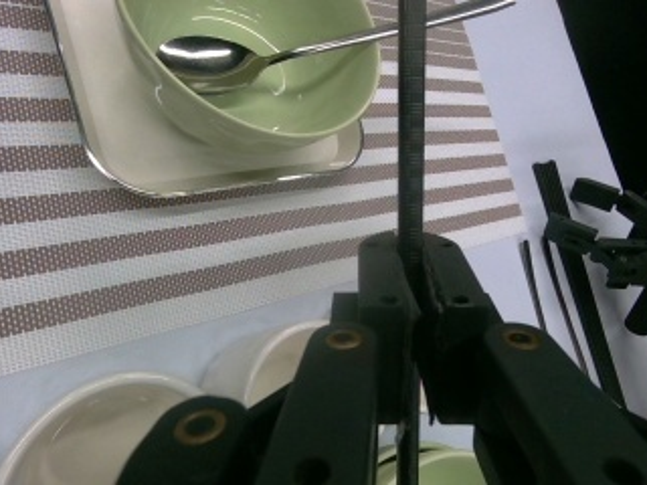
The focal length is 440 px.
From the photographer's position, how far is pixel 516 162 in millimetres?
376

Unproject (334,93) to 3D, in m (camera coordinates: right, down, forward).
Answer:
(0.007, -0.082, 0.243)

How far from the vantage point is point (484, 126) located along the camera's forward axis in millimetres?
365

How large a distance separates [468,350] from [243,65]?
7.60 inches

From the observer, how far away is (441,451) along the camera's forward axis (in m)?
0.172

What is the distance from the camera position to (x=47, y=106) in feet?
0.687

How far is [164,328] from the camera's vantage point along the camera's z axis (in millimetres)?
212

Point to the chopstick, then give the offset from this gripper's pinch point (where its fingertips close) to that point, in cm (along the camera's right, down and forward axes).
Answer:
(411, 122), offset (-0.2, -3.2, -2.4)

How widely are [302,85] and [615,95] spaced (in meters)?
0.514

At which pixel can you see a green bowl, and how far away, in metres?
[267,85], 0.254 metres

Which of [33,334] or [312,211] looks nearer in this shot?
[33,334]

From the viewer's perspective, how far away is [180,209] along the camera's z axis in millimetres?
228

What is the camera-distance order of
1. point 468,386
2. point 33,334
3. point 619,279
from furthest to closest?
1. point 619,279
2. point 33,334
3. point 468,386

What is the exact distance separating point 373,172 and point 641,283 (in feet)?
0.748

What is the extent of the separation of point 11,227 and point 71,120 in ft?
0.183

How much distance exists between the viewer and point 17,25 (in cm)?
21.1

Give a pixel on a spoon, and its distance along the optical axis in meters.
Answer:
[237,55], 0.222 meters

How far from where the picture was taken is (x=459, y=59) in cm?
37.0

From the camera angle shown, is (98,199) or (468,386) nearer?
(468,386)

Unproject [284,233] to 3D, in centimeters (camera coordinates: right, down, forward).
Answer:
(-2.2, -0.5, 25.2)
